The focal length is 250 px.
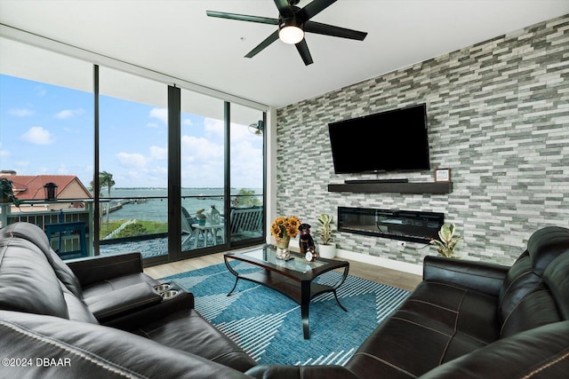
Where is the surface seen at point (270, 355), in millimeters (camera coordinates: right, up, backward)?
(-94, -1137, -1718)

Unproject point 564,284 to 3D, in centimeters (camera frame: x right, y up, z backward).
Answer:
(107, -36, -96)

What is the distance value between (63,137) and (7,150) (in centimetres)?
54

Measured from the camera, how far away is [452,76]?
10.2ft

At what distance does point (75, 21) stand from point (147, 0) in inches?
37.0

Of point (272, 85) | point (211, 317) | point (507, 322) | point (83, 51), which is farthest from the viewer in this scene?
point (272, 85)

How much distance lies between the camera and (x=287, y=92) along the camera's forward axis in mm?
4473

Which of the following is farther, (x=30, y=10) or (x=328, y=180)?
(x=328, y=180)

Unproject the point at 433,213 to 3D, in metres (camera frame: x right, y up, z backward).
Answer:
(1.94, -0.31, -3.27)

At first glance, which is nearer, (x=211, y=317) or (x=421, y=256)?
(x=211, y=317)

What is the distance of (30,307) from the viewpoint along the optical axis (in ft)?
2.12

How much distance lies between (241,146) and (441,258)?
3.79m

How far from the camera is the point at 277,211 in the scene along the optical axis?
5.29m

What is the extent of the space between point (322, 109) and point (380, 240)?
2.45 meters

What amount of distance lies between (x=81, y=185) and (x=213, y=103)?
7.90 ft

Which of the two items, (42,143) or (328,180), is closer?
(42,143)

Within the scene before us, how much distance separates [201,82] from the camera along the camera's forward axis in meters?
4.05

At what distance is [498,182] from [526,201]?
303 mm

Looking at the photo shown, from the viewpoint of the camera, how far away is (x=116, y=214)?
386 cm

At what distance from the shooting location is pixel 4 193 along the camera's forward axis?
2.97 meters

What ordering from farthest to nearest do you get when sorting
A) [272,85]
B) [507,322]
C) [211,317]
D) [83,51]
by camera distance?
[272,85], [83,51], [211,317], [507,322]

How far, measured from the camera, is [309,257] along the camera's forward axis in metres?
2.47

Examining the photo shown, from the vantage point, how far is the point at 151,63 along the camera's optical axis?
340cm
